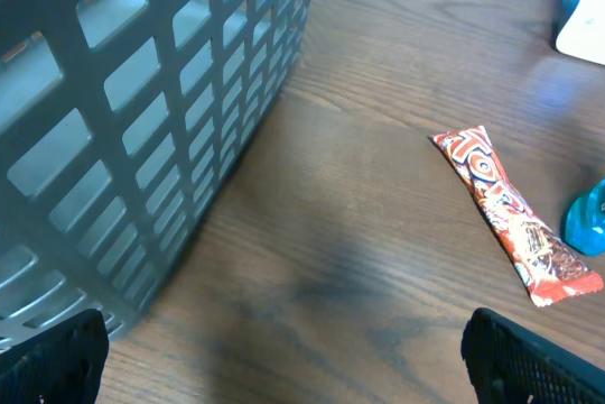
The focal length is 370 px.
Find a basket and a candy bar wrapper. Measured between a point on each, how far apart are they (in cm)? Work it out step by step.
Basket: at (94, 100), depth: about 11.5 cm
Candy bar wrapper: at (558, 278), depth: about 27.1 cm
Offset across the image: about 28.3 cm
Depth offset = 27.1 - 11.5 = 15.6 cm
Distance = sqrt(offset across the image^2 + depth offset^2) = sqrt(28.3^2 + 15.6^2) = 32.3 cm
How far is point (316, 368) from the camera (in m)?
0.244
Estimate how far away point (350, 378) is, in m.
0.242
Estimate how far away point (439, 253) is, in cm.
29.4
